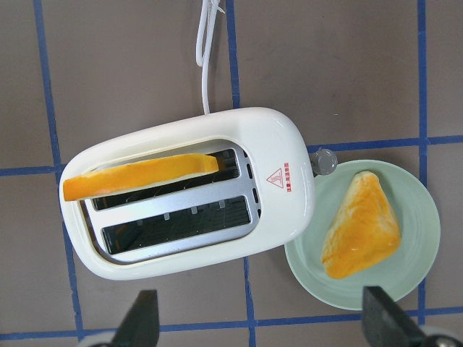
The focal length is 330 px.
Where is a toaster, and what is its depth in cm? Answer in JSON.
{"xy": [239, 211], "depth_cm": 32.9}
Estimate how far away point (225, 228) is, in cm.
29.8
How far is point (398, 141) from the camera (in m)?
0.44
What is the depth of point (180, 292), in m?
0.47
